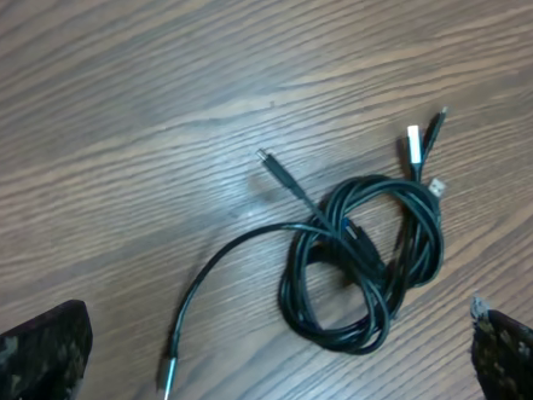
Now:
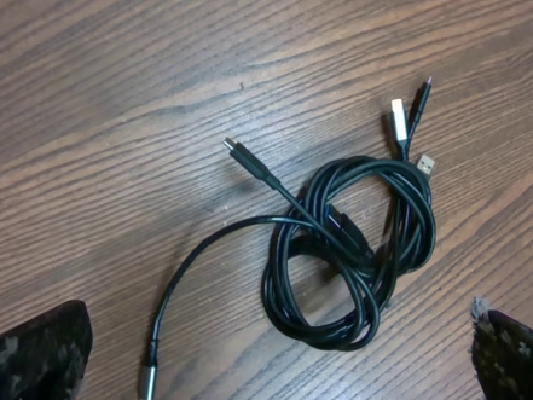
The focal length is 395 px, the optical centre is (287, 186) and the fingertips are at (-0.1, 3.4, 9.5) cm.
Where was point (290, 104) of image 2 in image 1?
[315, 124]
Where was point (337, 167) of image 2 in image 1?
[356, 183]
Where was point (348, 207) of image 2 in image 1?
[363, 221]
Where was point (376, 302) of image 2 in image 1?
[387, 310]
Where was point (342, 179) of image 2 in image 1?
[360, 195]
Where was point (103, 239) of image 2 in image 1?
[135, 236]
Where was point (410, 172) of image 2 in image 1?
[422, 192]
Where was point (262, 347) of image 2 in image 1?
[276, 348]
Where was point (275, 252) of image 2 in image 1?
[294, 258]
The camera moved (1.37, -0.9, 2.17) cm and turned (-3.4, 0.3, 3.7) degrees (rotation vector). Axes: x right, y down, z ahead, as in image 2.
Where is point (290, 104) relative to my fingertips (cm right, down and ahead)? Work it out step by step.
Match in image 1: (315, 124)
Lens distortion: small
Corrected for the turn = (315, 124) rotated by (3.4, -0.3, -3.7) degrees = (308, 98)
Parallax in x = 308 - 290 = 18 px
Pixels from centre = 308 - 287 = 21 px
Depth = (focal length · move right - pixels from centre · move ahead) / parallax = (395 · 1.37 - 21 · 2.17) / 18 = (541.15 - 45.57) / 18 = 495.58 / 18 = 27.5 cm
Right of the camera = (x - centre x) · depth / focal length = (290 - 287) · 27.5 / 395 = 0.2 cm
Down from the camera = (y - centre y) · depth / focal length = (104 - 186) · 27.5 / 395 = -5.7 cm
Offset = (right, down, depth) - fingertips = (0.2, -5.7, 27.5) - (-0.1, 3.4, 9.5) = (0.3, -9.1, 18.0) cm
If I closed now, would that point be between the fingertips? no
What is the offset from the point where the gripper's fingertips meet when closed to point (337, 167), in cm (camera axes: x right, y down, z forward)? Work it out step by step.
Match in image 1: (356, 183)
Lens distortion: small
Corrected for the turn = (356, 183) rotated by (3.4, -0.3, -3.7) degrees = (353, 155)
Parallax in x = 353 - 337 = 16 px
Pixels from centre = 353 - 287 = 66 px
Depth = (focal length · move right - pixels from centre · move ahead) / parallax = (395 · 1.37 - 66 · 2.17) / 16 = (541.15 - 143.22) / 16 = 397.93 / 16 = 24.9 cm
Right of the camera = (x - centre x) · depth / focal length = (337 - 287) · 24.9 / 395 = 3.2 cm
Down from the camera = (y - centre y) · depth / focal length = (167 - 186) · 24.9 / 395 = -1.2 cm
Offset = (right, down, depth) - fingertips = (3.2, -1.2, 24.9) - (-0.1, 3.4, 9.5) = (3.3, -4.6, 15.4) cm
If I closed now, would that point be between the fingertips? no
